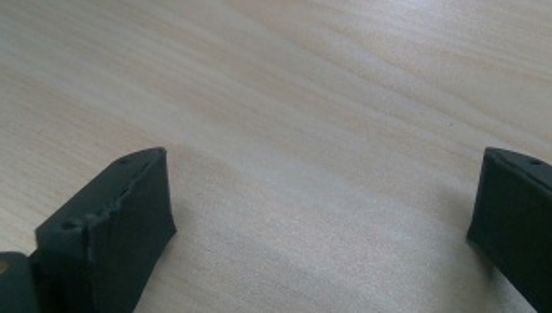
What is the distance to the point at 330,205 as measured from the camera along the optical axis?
10.9cm

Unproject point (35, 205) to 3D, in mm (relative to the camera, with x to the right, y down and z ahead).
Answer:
(-67, 14, 111)

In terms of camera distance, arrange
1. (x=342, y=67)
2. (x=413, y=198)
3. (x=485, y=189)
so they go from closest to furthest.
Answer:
1. (x=485, y=189)
2. (x=413, y=198)
3. (x=342, y=67)

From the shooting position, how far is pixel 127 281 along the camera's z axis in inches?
2.79

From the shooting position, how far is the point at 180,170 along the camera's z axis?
0.378 feet

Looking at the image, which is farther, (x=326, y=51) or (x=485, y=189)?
(x=326, y=51)

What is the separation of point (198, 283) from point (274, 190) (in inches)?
1.23

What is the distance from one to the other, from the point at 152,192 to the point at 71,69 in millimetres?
77

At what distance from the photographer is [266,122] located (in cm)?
12.2

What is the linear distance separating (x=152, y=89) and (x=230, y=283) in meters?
0.067

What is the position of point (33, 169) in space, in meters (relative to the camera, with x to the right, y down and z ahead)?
(-0.071, 0.004, 0.116)

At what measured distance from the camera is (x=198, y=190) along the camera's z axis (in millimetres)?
112

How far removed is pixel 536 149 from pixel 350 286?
0.232 ft

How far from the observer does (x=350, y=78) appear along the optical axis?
0.128m

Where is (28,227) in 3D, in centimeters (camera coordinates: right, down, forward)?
(-6.7, 1.9, 10.8)

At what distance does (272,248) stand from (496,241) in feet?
0.173

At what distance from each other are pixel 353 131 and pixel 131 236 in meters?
0.073

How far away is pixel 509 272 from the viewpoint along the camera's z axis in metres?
0.077

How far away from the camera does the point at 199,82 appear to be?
129 mm

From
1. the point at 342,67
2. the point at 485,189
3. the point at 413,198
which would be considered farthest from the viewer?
the point at 342,67

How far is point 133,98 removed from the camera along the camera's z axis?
127 millimetres

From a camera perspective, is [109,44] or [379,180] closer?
[379,180]

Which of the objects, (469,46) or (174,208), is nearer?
(174,208)
